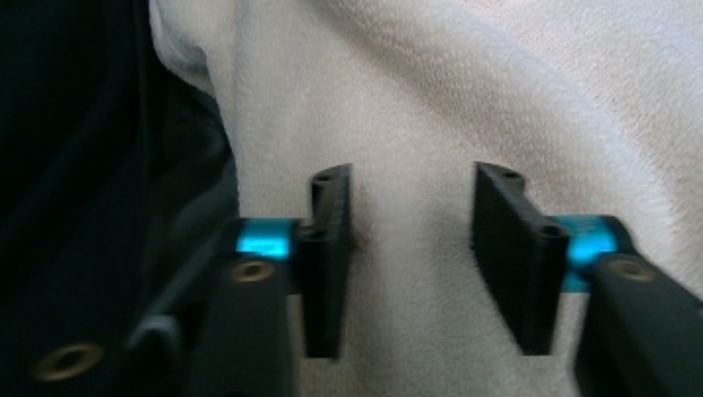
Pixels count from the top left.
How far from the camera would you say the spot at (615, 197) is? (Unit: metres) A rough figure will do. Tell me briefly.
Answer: Measured from the camera, the spot at (615, 197) is 0.11 metres away.
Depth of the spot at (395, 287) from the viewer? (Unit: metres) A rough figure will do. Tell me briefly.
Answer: The camera is separated from the spot at (395, 287) by 0.12 metres.
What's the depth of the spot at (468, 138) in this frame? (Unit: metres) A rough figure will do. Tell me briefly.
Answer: The range from the camera to the spot at (468, 138) is 0.13 metres.
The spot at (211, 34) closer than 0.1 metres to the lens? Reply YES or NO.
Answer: NO
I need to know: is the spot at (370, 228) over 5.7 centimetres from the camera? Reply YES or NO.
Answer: YES
